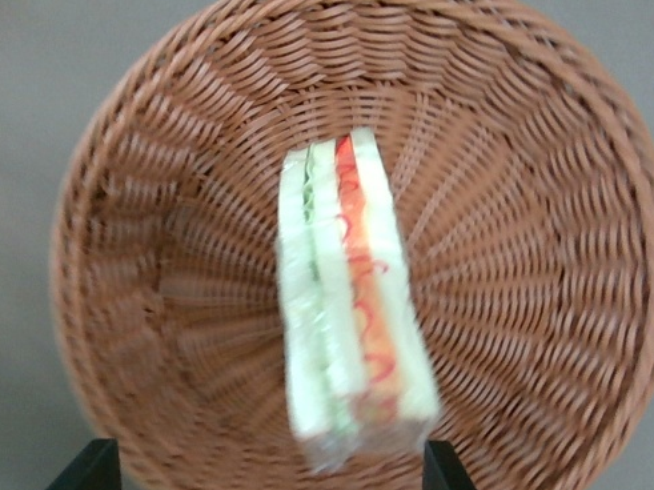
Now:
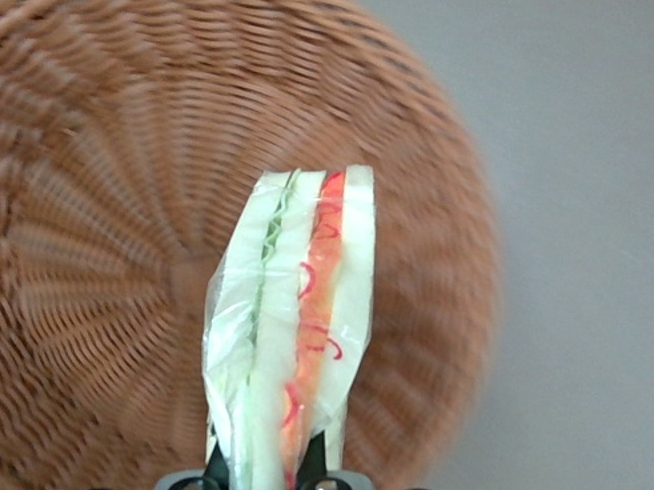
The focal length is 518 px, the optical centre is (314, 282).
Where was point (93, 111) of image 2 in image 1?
[221, 151]
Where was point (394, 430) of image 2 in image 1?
[582, 398]
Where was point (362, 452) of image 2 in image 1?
[552, 425]
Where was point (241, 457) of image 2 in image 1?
moved
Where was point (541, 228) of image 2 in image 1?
out of view
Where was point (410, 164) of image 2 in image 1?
[554, 136]
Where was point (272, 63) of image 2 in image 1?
[392, 66]
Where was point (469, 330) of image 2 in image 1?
[650, 286]
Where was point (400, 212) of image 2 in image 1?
[542, 185]
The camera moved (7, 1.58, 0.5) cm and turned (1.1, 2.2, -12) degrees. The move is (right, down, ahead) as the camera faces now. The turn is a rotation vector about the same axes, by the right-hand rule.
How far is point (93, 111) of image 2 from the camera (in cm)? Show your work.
In image 1: (221, 151)
Lens distortion: small
Corrected for the turn = (221, 151) rotated by (-1.1, -2.2, 12) degrees = (229, 142)
Parallax in x = 229 − 93 = 136 px
Pixels from centre = 229 − 314 = -85 px
Depth = (focal length × move right − pixels from centre × move ahead) ÷ parallax = (518 × 7 − (-85) × 0.5) ÷ 136 = (3626 − (-42.5)) ÷ 136 = 3668.5 ÷ 136 = 27.0 cm
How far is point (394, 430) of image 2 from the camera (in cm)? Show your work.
In image 1: (582, 398)
Lens distortion: small
Corrected for the turn = (582, 398) rotated by (-1.1, -2.2, 12) degrees = (528, 457)
Parallax in x = 528 − 394 = 134 px
Pixels from centre = 528 − 314 = 214 px
Depth = (focal length × move right − pixels from centre × move ahead) ÷ parallax = (518 × 7 − 214 × 0.5) ÷ 134 = (3626 − 107) ÷ 134 = 3519 ÷ 134 = 26.3 cm
